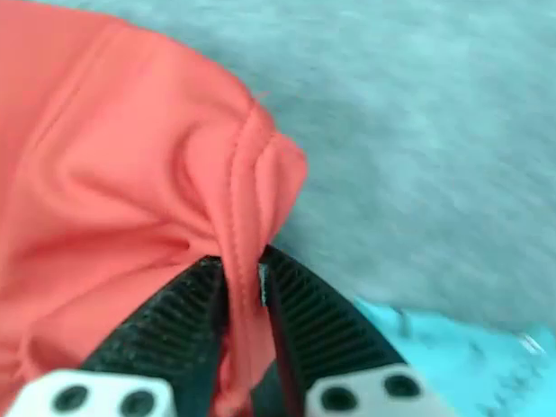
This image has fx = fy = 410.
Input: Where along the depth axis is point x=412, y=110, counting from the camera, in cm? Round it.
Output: 19 cm
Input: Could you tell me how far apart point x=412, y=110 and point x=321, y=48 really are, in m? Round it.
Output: 0.05 m
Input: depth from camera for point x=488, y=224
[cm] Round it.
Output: 21 cm
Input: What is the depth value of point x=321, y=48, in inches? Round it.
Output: 7 in
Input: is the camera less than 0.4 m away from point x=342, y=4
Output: Yes
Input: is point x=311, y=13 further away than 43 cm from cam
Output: No
